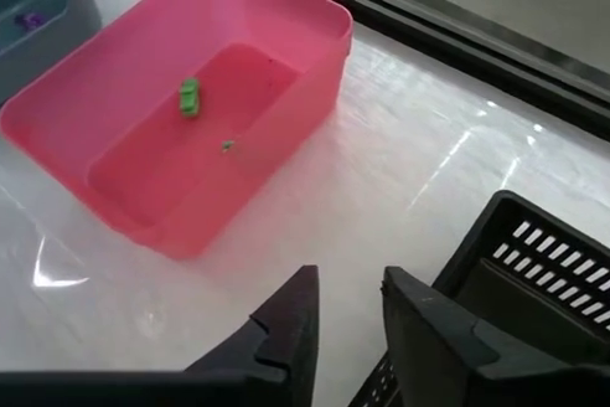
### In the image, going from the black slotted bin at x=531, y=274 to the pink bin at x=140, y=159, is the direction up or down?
up

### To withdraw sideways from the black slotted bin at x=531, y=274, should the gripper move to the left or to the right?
left

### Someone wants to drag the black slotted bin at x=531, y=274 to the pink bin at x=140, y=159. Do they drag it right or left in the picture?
left

